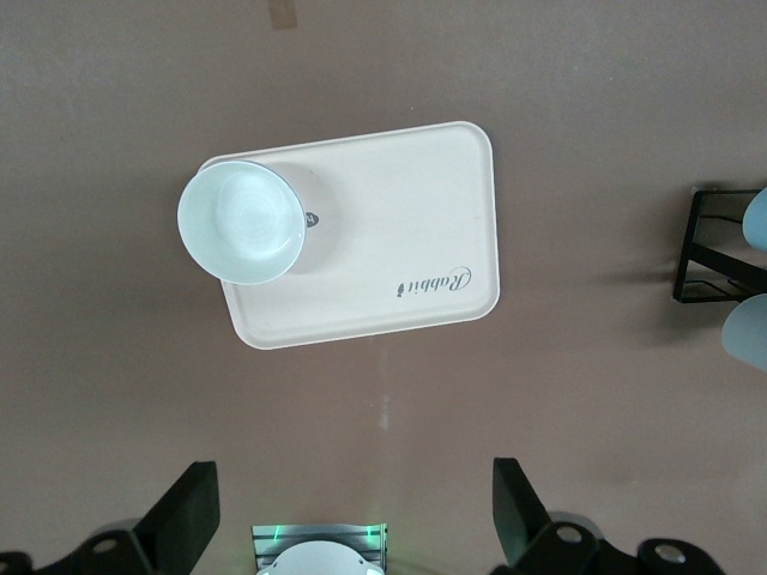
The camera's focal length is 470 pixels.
Question: The light blue cup @ <241, 215>, left or right of the fingertips, and how much?
Answer: left 140 millimeters

Question: Depth reading at the light blue cup @ <241, 215>?
Answer: 476 millimeters

Question: Per the end effector's camera, does it need to go up or down to point at the light blue cup @ <241, 215>?
Answer: up

